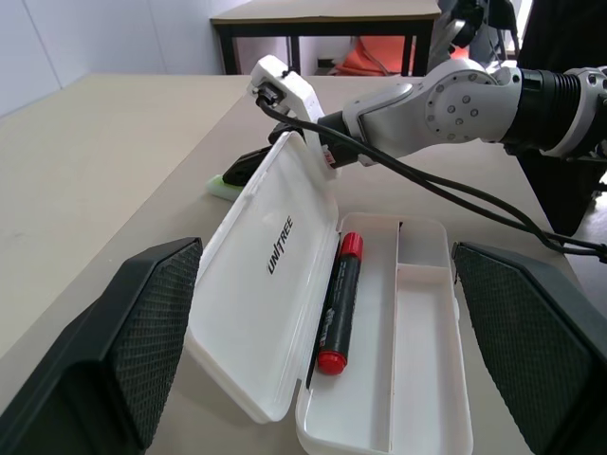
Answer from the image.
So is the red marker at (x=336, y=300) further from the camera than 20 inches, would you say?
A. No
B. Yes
A
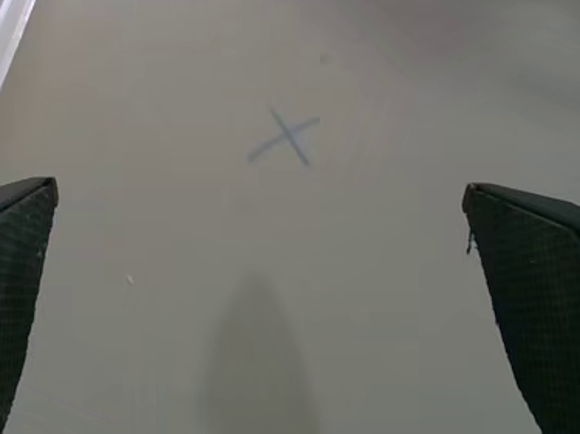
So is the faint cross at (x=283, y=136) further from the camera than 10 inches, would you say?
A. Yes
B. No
B
